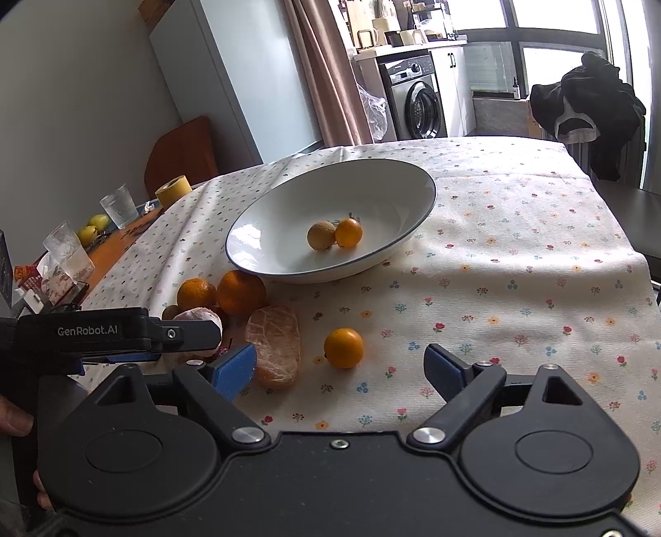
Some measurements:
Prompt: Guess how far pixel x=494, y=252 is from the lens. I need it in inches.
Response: 8.9 inches

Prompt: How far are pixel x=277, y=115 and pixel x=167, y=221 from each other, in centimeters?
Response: 75.9 centimeters

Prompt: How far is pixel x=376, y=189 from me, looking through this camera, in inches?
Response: 13.0 inches

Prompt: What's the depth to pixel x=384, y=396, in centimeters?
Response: 16.7 centimeters

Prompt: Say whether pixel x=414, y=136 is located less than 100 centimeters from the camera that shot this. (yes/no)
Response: no

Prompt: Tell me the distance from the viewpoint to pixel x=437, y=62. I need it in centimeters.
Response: 172.7 centimeters

